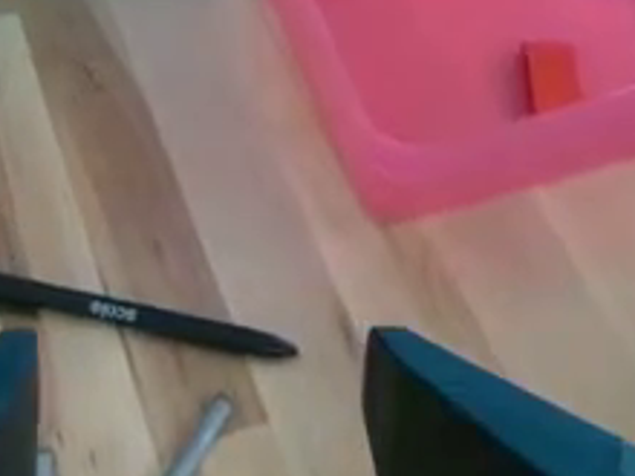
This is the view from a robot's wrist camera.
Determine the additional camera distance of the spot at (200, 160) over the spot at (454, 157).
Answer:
5.7cm.
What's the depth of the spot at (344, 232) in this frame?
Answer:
39.4cm.
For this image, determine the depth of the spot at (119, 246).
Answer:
38.3cm.
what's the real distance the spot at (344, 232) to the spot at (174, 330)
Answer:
8.3cm.
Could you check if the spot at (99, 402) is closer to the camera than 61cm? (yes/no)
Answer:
Yes.
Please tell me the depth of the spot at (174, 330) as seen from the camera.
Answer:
36.1cm.
